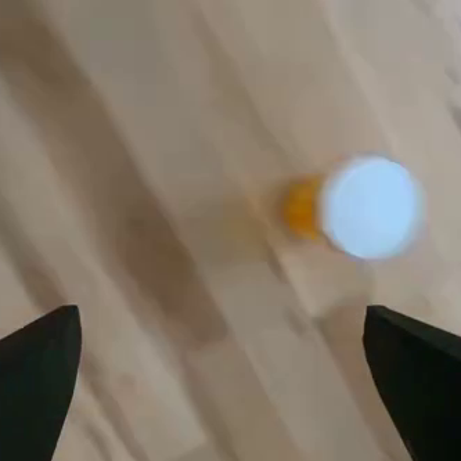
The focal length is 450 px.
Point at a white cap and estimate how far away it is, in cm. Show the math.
Location: (370, 195)
Endpoints: (349, 252), (393, 163)
Span in the image = √((393 − 349)² + (252 − 163)²) = 99 px
Actual span ≈ 4.4 cm
Distance from the camera = focal length × actual span / span in the image = 450 × 4.4 / 99 = 20.0 cm
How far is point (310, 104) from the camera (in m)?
0.258
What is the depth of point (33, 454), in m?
0.081
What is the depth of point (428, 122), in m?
0.267
